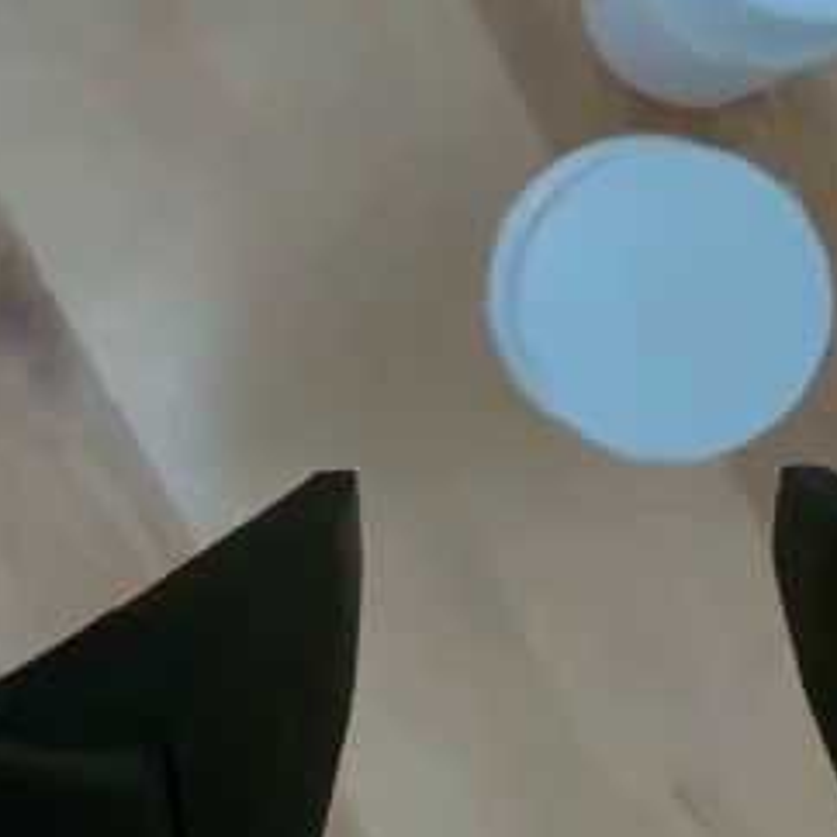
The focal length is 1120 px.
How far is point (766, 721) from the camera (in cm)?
20.0
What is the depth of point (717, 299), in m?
0.12
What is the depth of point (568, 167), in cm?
13.6
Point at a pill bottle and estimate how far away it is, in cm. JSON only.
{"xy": [662, 295], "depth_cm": 12.3}
